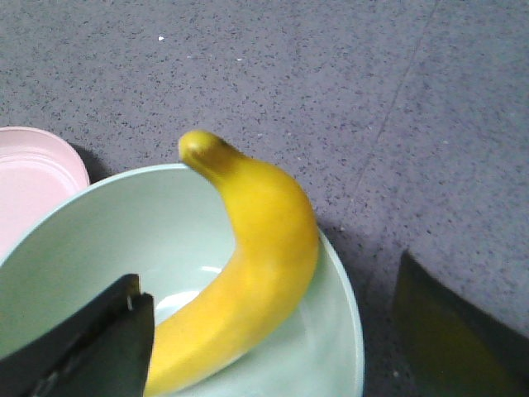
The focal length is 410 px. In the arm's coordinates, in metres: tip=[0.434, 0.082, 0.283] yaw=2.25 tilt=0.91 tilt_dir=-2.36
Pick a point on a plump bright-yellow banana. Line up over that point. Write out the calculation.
Plump bright-yellow banana: at (265, 279)
Going straight down, the gripper lands at: (303, 369)
Gap right in the image ≈ -0.011 m
Gap up in the image ≈ 0.027 m
Image right, in the arm's axes = (cos(yaw), sin(yaw)) = (cos(2.25), sin(2.25)) = (-0.628, 0.778)
Image up, in the arm's axes = (-sin(yaw), cos(yaw)) = (-0.778, -0.628)
Move = gap right × image right + gap up × image up = -0.011 × (-0.628, 0.778) + 0.027 × (-0.778, -0.628) = (-0.014, -0.026) m
Goal = tip + move = (0.434, 0.082) + (-0.014, -0.026) = (0.420, 0.056) m
Length of the move = √((-0.014)² + (-0.026)²) = 0.030 m
Lined up before the move (within 0.02 m)? 0.030 ≥ 0.02, so no
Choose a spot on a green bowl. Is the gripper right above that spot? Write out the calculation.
Green bowl: at (153, 222)
Going straight down, the gripper lands at: (303, 369)
Gap right in the image ≈ -0.089 m
Gap up in the image ≈ 0.085 m
Image right, in the arm's axes = (cos(yaw), sin(yaw)) = (cos(2.25), sin(2.25)) = (-0.628, 0.778)
Image up, in the arm's axes = (-sin(yaw), cos(yaw)) = (-0.778, -0.628)
Move = gap right × image right + gap up × image up = -0.089 × (-0.628, 0.778) + 0.085 × (-0.778, -0.628) = (-0.010, -0.123) m
Goal = tip + move = (0.434, 0.082) + (-0.010, -0.123) = (0.424, -0.041) m
Length of the move = √((-0.010)² + (-0.123)²) = 0.123 m
Lined up (within 0.02 m)? 0.123 ≥ 0.02, so no
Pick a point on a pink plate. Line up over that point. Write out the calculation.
Pink plate: at (43, 171)
Going straight down, the gripper lands at: (303, 369)
Gap right in the image ≈ -0.215 m
Gap up in the image ≈ 0.166 m
Image right, in the arm's axes = (cos(yaw), sin(yaw)) = (cos(2.25), sin(2.25)) = (-0.628, 0.778)
Image up, in the arm's axes = (-sin(yaw), cos(yaw)) = (-0.778, -0.628)
Move = gap right × image right + gap up × image up = -0.215 × (-0.628, 0.778) + 0.166 × (-0.778, -0.628) = (0.006, -0.272) m
Goal = tip + move = (0.434, 0.082) + (0.006, -0.272) = (0.440, -0.190) m
Length of the move = √(0.006² + (-0.272)²) = 0.272 m
Lined up before the move (within 0.02 m)? 0.272 ≥ 0.02, so no
